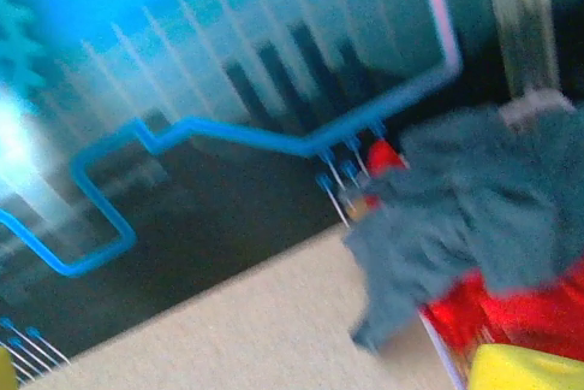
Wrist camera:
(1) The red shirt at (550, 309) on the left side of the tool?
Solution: no
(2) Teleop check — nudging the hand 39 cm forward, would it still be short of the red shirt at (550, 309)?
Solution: no
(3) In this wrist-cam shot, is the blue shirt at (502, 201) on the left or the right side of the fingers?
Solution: right
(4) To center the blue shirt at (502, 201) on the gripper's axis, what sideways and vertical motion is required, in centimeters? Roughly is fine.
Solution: right by 21 cm, then down by 10 cm
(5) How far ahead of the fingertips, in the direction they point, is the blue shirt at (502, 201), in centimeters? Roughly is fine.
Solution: 26 cm
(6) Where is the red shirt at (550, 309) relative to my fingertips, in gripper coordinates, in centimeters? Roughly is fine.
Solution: right by 24 cm, then down by 16 cm, then forward by 21 cm
